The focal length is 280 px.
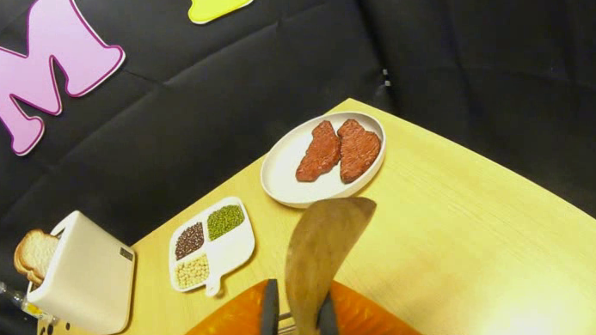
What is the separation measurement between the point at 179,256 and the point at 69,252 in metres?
0.190

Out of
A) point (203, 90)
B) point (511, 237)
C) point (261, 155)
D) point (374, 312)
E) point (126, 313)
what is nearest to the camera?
point (374, 312)

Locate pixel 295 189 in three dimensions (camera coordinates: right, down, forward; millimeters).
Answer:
(-4, 36, 402)

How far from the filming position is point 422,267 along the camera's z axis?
0.759ft

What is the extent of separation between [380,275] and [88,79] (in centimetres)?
62.6

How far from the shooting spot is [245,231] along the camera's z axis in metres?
0.373

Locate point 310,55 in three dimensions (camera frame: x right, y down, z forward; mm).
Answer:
(31, -309, 622)

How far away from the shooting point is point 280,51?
58.6 centimetres

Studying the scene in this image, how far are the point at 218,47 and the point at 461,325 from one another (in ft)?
2.116

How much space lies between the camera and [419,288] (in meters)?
0.217

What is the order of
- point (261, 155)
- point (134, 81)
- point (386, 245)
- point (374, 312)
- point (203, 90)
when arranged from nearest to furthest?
point (374, 312) < point (386, 245) < point (134, 81) < point (203, 90) < point (261, 155)

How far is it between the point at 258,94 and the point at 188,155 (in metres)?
0.222

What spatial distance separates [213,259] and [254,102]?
40.4 centimetres

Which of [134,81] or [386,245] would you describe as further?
[134,81]

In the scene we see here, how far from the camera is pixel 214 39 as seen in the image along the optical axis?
51.1cm

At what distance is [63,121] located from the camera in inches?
16.39

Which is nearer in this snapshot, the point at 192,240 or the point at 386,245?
the point at 386,245

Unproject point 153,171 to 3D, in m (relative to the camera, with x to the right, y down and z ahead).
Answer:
(-0.321, 0.011, 0.557)

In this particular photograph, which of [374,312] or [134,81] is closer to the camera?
[374,312]

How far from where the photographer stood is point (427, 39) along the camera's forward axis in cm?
55.8

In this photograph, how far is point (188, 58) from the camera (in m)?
0.503

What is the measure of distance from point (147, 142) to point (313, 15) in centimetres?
51.7

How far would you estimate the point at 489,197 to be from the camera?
0.245 meters
